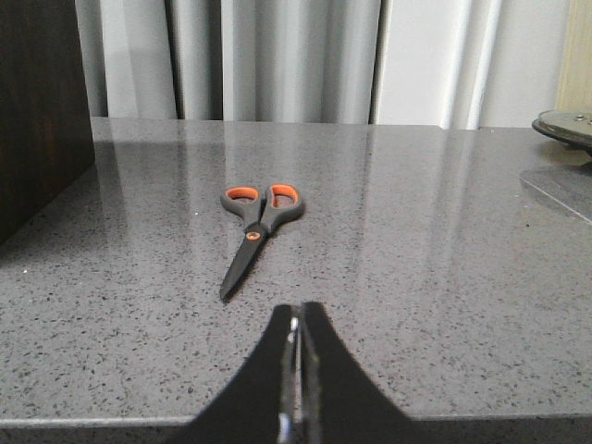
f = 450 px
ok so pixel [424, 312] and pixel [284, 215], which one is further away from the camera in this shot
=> pixel [284, 215]
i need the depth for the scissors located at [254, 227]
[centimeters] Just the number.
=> 37.5
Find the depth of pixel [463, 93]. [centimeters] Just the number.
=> 80.8
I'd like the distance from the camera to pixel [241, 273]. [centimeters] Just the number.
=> 31.1
